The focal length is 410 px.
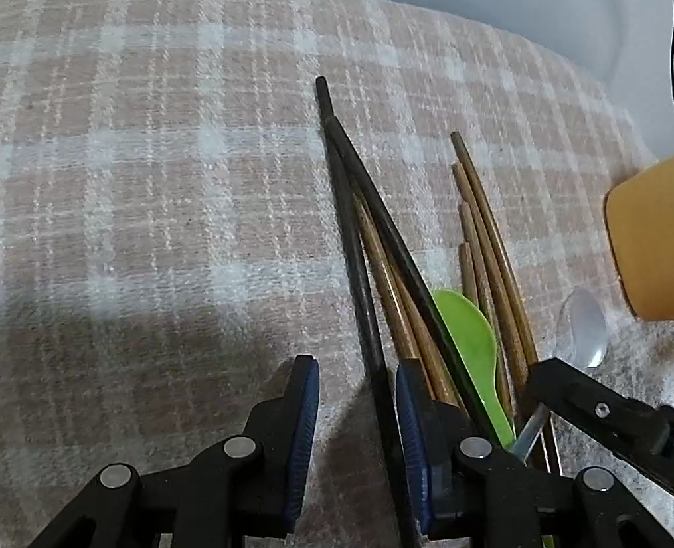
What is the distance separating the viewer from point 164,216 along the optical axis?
0.380 feet

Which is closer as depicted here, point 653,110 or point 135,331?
point 135,331

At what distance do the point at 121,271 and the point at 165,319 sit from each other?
20 millimetres

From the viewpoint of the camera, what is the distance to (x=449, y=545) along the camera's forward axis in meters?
0.124

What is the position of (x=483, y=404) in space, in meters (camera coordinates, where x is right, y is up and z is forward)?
(0.049, -0.044, 0.127)

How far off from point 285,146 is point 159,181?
0.146ft

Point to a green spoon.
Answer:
(468, 331)

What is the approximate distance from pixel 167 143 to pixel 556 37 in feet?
1.080

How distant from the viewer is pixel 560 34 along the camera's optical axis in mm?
268

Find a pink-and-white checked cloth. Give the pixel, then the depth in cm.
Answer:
(87, 167), 10.8 cm

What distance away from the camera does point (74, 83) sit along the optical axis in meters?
0.108

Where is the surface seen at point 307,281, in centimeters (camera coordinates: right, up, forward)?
(-1.0, -0.2, 13.0)

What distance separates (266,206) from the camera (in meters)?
0.129

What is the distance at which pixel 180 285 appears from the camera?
4.58 inches

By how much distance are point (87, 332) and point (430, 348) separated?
0.108 m

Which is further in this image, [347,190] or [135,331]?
[347,190]

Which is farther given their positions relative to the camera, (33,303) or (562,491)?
(33,303)

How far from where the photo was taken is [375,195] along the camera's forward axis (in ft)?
0.451

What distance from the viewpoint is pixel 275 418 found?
9.1cm
